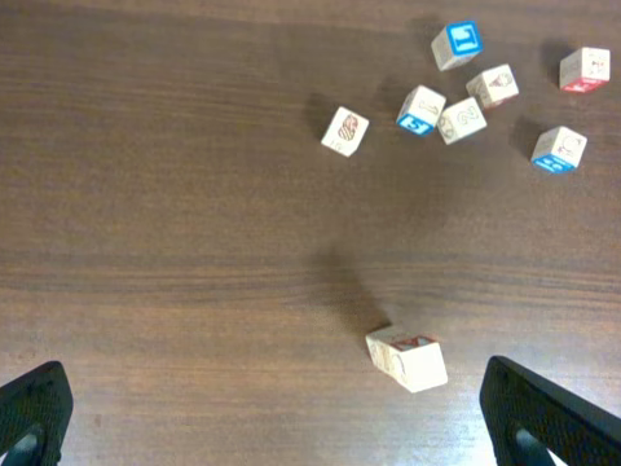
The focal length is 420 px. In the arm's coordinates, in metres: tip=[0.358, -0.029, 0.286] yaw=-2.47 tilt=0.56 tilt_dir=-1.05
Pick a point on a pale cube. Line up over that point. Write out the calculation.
Pale cube: pixel (421, 111)
Going straight down, the gripper lands at: (248, 302)
Error right in the picture ≈ 0.156 m
Error up in the picture ≈ 0.176 m
Picture right, in the arm's axes = (cos(yaw), sin(yaw)) = (cos(-2.47), sin(-2.47)) = (-0.783, -0.622)
Picture up, in the arm's axes = (-sin(yaw), cos(yaw)) = (0.622, -0.783)
Move = error right × picture right + error up × picture up = 0.156 × (-0.783, -0.622) + 0.176 × (0.622, -0.783) = (-0.013, -0.235) m
Goal = tip + move = (0.358, -0.029) + (-0.013, -0.235) = (0.345, -0.264) m
Distance to move = √((-0.013)² + (-0.235)²) = 0.235 m
Lined up to begin with (within 0.02 m)? 0.235 ≥ 0.02, so no
